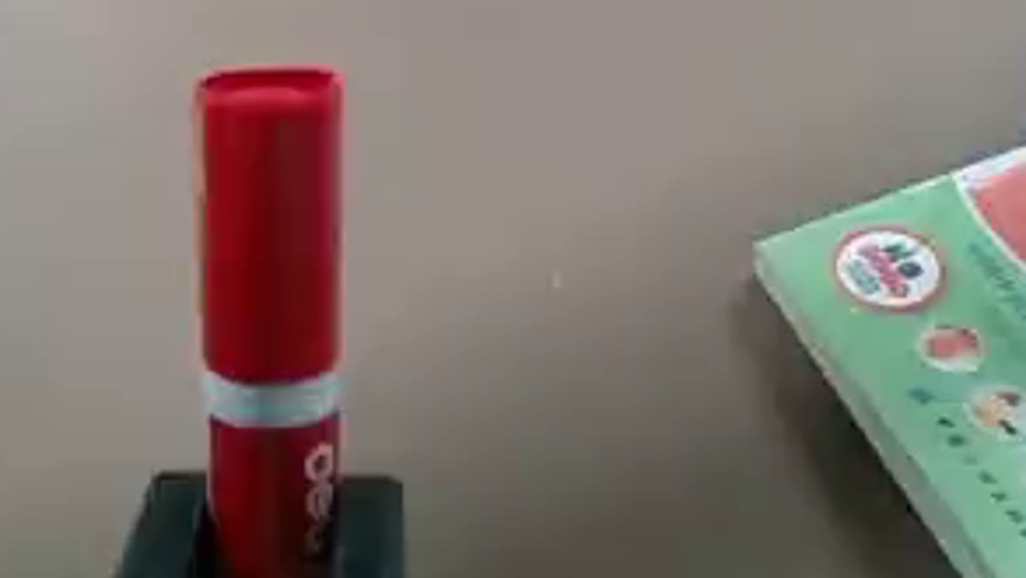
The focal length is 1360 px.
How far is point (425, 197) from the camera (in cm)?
44.1
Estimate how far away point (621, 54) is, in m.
0.468
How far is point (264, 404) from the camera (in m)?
0.141
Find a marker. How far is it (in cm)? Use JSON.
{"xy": [264, 117], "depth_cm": 13.4}
